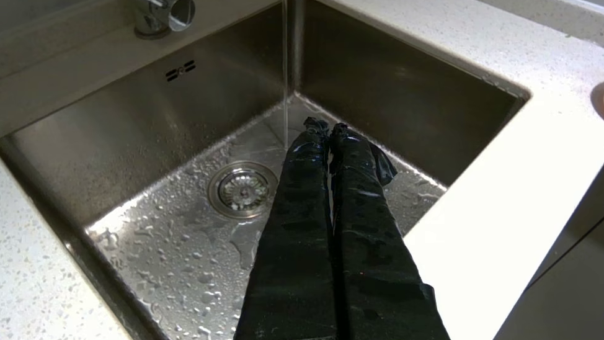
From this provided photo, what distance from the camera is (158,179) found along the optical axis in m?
0.65

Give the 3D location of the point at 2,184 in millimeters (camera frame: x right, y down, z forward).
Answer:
(-300, 15, 396)

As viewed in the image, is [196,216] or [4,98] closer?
[4,98]

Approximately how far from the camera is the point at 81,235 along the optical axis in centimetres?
57.3

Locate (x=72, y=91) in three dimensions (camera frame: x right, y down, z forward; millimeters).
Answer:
(-284, -97, 492)

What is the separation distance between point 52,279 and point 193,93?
14.16 inches

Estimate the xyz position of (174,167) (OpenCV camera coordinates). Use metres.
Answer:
(-0.210, -0.004, 0.668)

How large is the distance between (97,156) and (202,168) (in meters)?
0.18

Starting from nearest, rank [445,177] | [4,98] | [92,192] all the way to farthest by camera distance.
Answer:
[4,98]
[92,192]
[445,177]

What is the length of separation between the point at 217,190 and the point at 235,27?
255mm

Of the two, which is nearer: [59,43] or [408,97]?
[59,43]

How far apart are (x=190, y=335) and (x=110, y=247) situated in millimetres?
182

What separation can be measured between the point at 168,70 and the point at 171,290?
302 mm

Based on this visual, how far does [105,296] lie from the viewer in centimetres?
33.4

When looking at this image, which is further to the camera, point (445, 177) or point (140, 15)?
point (445, 177)

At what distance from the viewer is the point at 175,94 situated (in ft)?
1.95

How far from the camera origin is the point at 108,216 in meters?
0.61

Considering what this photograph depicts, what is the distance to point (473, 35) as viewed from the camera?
0.58 m

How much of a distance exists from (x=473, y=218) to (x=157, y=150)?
0.46m

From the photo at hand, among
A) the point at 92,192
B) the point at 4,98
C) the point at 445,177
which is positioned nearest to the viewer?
the point at 4,98

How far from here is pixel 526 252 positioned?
35.8 centimetres

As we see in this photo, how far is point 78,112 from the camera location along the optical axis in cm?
49.5

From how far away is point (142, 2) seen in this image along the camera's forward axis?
1.607ft
